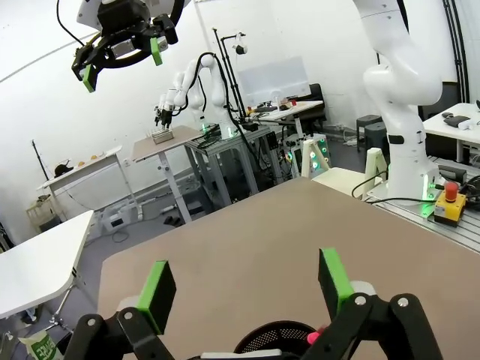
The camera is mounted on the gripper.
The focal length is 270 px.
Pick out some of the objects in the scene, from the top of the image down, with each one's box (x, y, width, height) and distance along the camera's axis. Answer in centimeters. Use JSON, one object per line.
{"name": "black office chair", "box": [418, 82, 52, 80], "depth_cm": 170.9}
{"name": "black office chair", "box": [295, 83, 32, 52], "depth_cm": 363.3}
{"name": "white table", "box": [258, 100, 66, 37], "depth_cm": 244.4}
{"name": "white table", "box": [424, 104, 56, 59], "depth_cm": 94.7}
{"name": "black stool", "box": [356, 115, 26, 37], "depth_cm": 296.1}
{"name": "black stool", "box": [364, 122, 25, 34], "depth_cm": 261.6}
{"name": "white table", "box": [131, 125, 70, 97], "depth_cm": 230.7}
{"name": "white table", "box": [38, 146, 104, 74], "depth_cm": 330.2}
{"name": "white table", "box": [0, 211, 94, 108], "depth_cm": 66.0}
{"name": "black mesh basket", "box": [235, 320, 81, 36], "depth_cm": 22.8}

